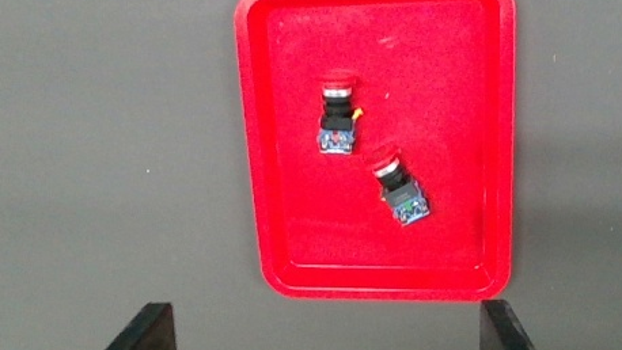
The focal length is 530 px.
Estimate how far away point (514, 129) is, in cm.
52.5
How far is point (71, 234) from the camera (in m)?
0.63
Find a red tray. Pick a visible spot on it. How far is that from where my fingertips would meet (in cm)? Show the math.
Where the fingertips would meet: at (329, 336), depth ≈ 16.4 cm
Red tray: at (427, 42), depth ≈ 52.0 cm
Forward = object depth - fingertip depth = 52.0 - 16.4 = 35.6 cm
Right of the fingertips ≈ 7.4 cm
Down from the fingertips ≈ -15.6 cm
Total distance = √(forward² + right² + down²) = √(35.6² + 7.4² + (-15.6)²) = 39.6 cm
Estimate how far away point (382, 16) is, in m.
0.52
